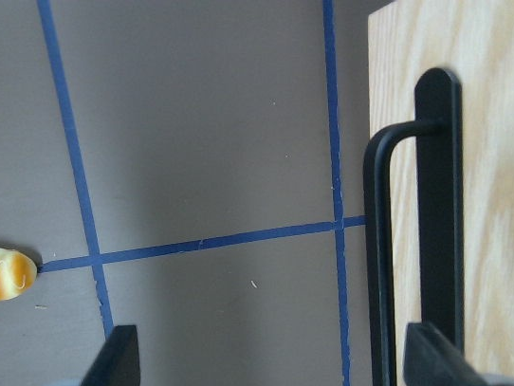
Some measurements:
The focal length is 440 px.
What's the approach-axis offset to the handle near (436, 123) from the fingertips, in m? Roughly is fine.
~0.07 m.

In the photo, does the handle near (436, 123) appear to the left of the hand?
No.

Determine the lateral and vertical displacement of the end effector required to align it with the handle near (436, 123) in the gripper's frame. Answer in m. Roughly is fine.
0.08 m right; 0.07 m up.

